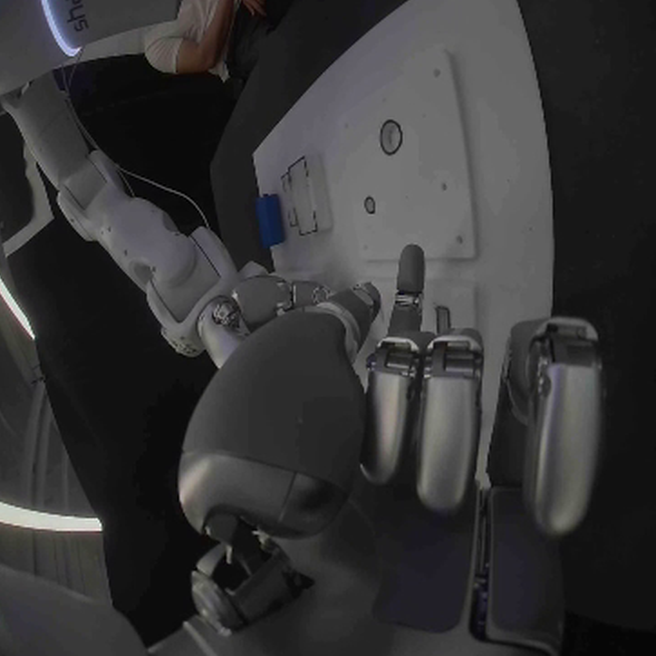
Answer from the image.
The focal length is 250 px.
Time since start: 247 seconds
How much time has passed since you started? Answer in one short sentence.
247 seconds have passed since the start.

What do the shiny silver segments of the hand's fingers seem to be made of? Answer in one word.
Metal

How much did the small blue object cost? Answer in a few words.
The photo can't show that.

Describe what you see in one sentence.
A robotic hand with metallic and dark grey fingers is held over a white surface with a pale plate on it, with a white robot arm to the left and part of a person near the top.

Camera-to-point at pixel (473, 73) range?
Around 4.0 inches.

